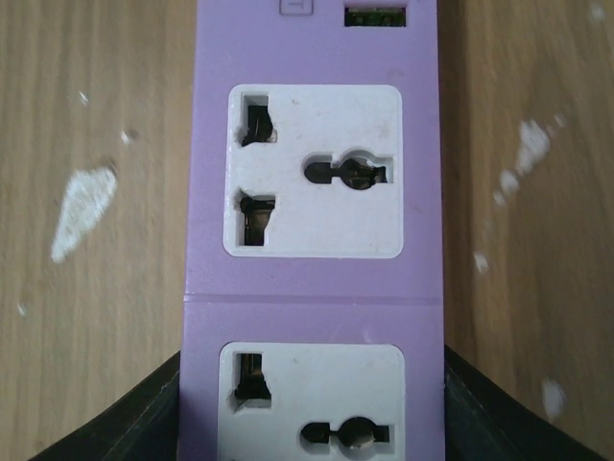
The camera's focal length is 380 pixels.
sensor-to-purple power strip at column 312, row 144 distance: 7.1 cm
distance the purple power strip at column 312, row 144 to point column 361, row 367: 4.2 cm
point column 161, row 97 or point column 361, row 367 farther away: point column 161, row 97
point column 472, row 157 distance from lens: 10.2 cm
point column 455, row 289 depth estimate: 9.9 cm
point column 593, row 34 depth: 10.4 cm
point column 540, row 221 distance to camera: 10.0 cm
